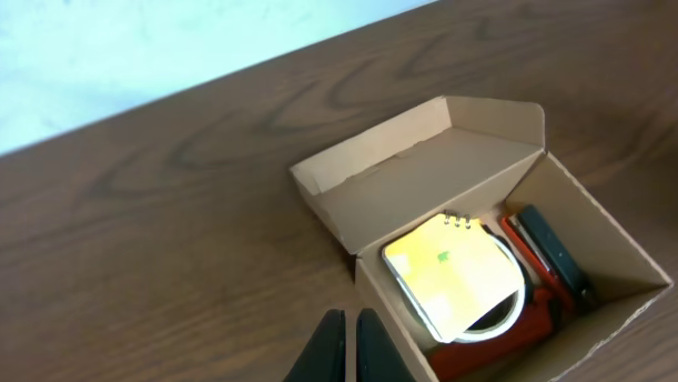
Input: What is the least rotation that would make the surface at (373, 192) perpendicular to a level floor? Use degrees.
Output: roughly 49 deg
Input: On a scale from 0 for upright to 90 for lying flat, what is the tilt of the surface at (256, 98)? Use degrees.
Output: roughly 90 deg
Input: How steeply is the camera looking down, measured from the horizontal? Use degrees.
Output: roughly 62 deg
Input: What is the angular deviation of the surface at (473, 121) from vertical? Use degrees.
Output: roughly 8 deg
